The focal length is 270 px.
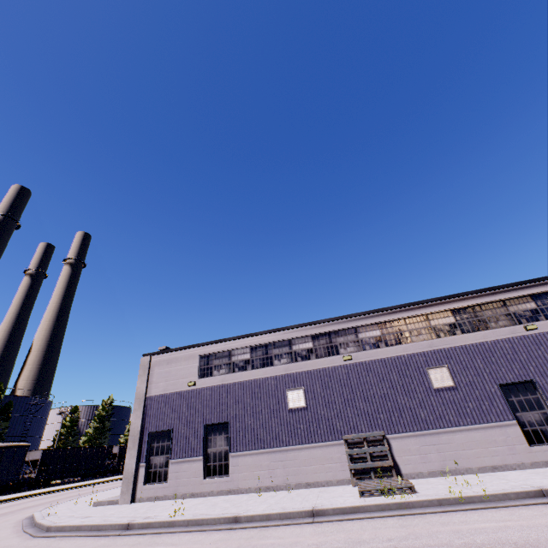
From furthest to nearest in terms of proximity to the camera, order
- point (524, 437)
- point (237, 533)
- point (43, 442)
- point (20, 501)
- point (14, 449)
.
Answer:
point (43, 442) → point (14, 449) → point (20, 501) → point (524, 437) → point (237, 533)

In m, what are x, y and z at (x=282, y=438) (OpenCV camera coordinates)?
(0.46, 8.46, 14.06)

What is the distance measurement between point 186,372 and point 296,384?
708 cm

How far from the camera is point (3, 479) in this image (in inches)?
1210

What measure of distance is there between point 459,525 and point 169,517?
30.8 feet

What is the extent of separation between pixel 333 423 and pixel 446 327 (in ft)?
25.8

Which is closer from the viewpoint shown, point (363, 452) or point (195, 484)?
point (363, 452)

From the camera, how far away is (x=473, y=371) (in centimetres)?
1333

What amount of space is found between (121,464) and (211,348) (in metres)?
44.9

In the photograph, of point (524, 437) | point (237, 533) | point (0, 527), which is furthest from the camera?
point (0, 527)

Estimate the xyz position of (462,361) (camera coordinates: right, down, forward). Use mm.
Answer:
(9399, 4369, 13641)

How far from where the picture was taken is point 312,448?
13.5 m

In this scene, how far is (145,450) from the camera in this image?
1558 centimetres

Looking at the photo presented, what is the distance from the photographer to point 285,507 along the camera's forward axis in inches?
380

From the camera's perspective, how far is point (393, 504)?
8.60 metres

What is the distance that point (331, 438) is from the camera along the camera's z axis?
1351 centimetres

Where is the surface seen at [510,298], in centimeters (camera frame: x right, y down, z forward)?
(1256, 129, 1454)

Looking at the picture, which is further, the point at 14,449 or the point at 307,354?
the point at 14,449

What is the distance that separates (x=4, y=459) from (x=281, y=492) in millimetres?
37861

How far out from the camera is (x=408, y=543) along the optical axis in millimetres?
6184

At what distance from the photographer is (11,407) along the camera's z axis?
42.8 meters

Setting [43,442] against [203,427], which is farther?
[43,442]

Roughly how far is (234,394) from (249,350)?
261cm
